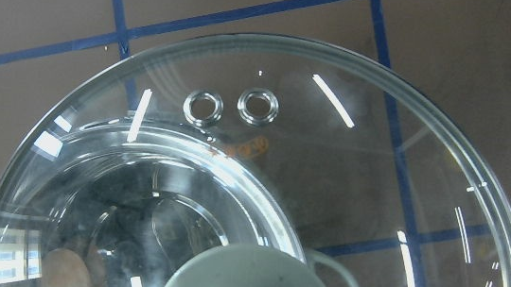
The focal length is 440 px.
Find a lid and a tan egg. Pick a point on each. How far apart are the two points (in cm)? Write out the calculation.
Lid: pixel (388, 211), depth ≈ 39.5 cm
Tan egg: pixel (66, 278), depth ≈ 24.2 cm
Offset across the image ≈ 24.0 cm
Depth offset = 39.5 - 24.2 = 15.3 cm
Straight-line distance = √(offset across the image² + depth offset²) = √(24.0² + 15.3²) = 28.5 cm
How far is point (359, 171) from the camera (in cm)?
37.7
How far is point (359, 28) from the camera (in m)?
0.417
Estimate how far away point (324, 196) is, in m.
0.369
